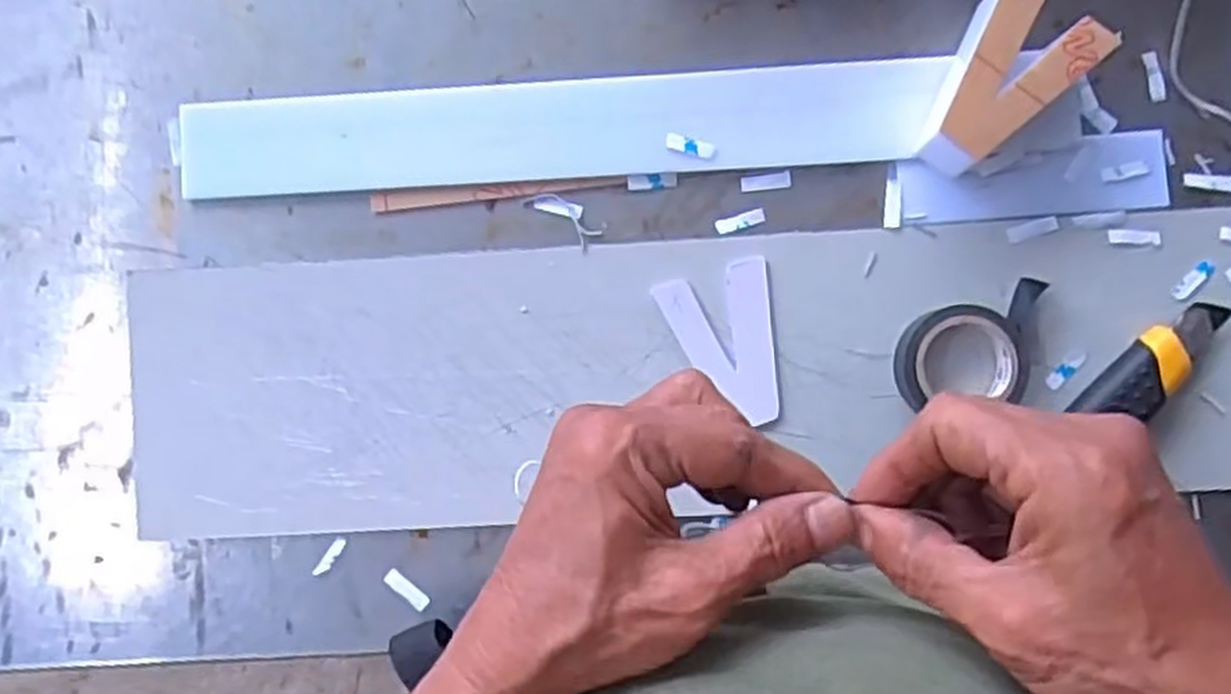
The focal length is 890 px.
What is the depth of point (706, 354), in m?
0.447
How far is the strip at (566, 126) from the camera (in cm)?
45.9
